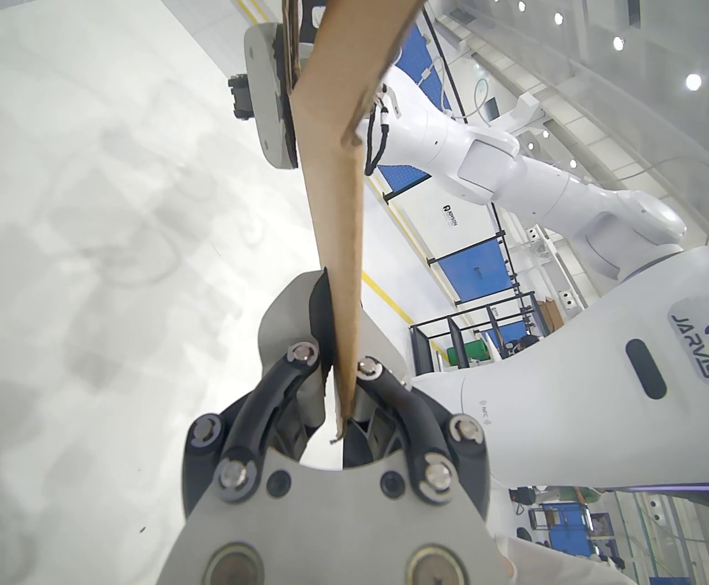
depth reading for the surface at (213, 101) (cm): 41
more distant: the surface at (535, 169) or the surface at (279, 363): surface at (535, 169)
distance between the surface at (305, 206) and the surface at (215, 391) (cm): 42
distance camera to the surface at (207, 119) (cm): 39
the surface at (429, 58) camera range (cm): 231
